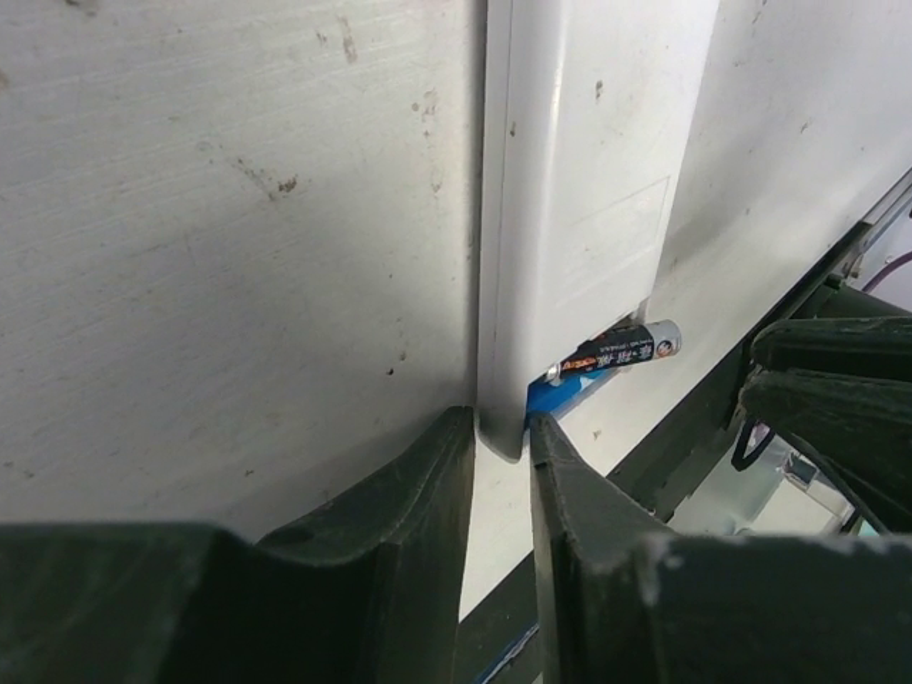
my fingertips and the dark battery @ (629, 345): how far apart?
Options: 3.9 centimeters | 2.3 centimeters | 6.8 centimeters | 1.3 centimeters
3.9 centimeters
